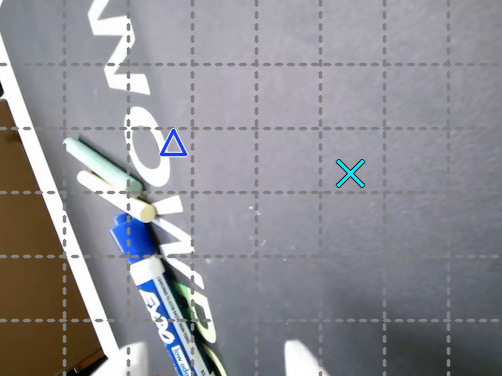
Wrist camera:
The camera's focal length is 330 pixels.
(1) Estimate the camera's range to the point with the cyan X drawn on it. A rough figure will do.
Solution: About 8 cm
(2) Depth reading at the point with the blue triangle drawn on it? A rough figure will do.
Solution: About 14 cm
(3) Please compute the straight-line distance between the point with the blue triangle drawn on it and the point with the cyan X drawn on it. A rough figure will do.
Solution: About 8 cm
